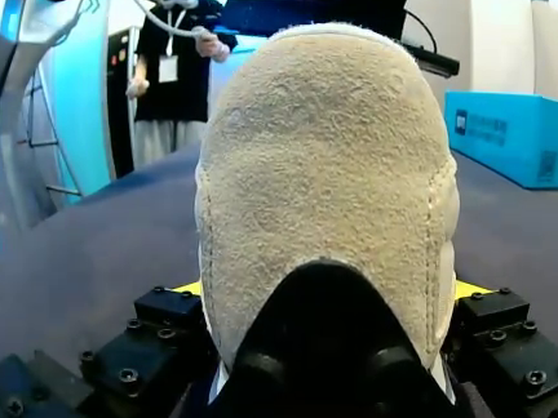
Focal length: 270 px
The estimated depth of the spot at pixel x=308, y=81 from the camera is 6 cm.
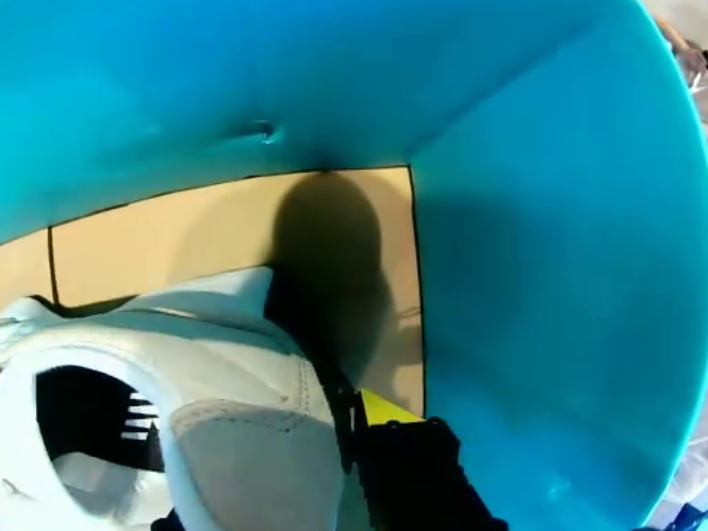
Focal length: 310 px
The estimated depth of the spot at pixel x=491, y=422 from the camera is 10 cm.
